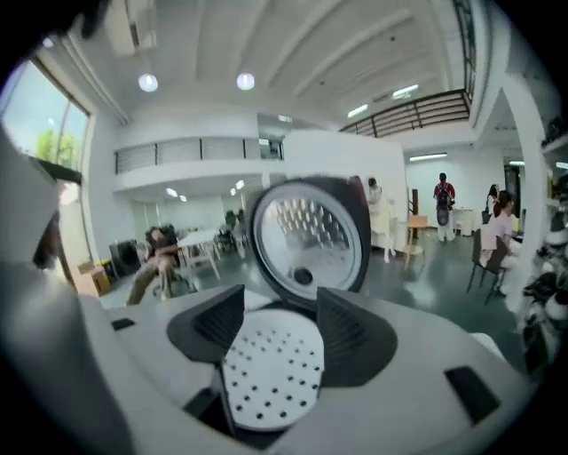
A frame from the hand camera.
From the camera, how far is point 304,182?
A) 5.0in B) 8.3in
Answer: B)
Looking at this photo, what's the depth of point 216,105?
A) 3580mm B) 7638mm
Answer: A)
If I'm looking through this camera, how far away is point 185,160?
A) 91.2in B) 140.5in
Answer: B)
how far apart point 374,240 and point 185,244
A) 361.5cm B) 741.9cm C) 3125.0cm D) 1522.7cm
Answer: A)
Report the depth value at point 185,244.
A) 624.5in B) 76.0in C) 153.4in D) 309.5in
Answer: B)
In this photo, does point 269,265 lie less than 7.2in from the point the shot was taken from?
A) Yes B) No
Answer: B)
